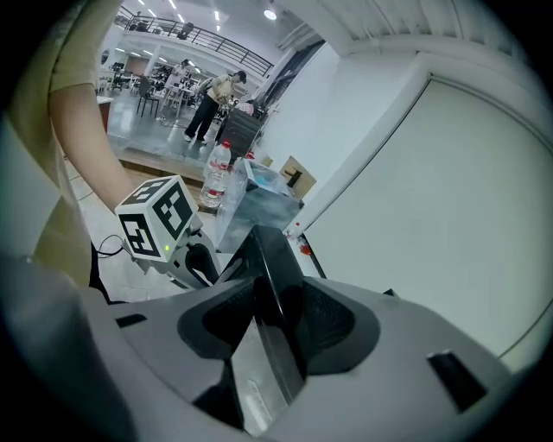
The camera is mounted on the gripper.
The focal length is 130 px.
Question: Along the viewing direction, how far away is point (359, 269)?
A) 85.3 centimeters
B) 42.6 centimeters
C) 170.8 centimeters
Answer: A)

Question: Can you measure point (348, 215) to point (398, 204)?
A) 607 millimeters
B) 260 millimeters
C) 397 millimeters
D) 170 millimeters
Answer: C)

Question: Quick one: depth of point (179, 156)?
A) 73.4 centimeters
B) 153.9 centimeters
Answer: B)

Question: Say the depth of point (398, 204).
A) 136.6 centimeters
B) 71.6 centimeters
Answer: B)

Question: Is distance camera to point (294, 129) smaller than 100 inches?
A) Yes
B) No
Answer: A)

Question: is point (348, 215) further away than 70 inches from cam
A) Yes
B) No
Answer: B)

